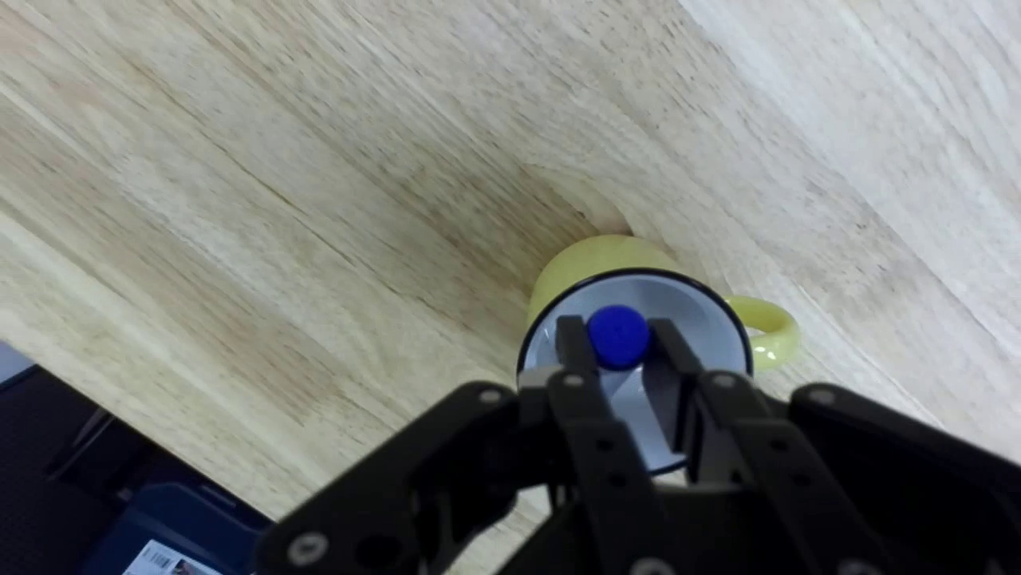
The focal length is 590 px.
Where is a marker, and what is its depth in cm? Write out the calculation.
Position in the image: (618, 336)
Edges: (608, 306), (632, 367)
Apparent size = sqrt((632 - 608)^2 + (367 - 306)^2) = 66 px
Physical size: about 1.8 cm
Distance = focal length * physical size / apparent size = 590 * 1.8 / 66 = 16.1 cm
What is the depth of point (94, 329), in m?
0.335
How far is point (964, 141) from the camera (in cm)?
28.9
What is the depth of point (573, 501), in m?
0.093
